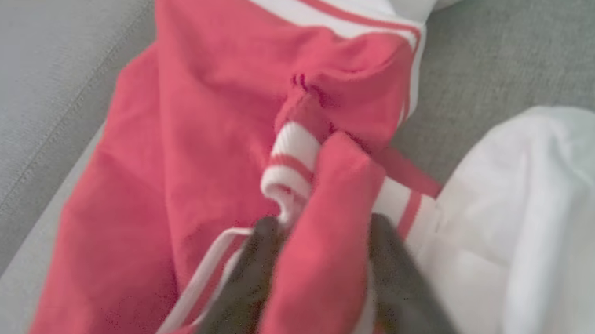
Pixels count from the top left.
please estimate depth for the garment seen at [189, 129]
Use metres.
In this image, the depth of the garment seen at [189, 129] is roughly 0.126 metres.
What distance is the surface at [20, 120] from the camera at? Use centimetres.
The surface at [20, 120] appears at a camera distance of 46.5 centimetres.
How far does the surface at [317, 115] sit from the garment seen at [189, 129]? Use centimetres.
The straight-line distance between the garment seen at [189, 129] and the surface at [317, 115] is 4.3 centimetres.
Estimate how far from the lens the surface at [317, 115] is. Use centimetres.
The camera is separated from the surface at [317, 115] by 11.2 centimetres.
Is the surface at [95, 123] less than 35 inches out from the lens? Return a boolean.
true
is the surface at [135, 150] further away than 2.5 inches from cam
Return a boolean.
true
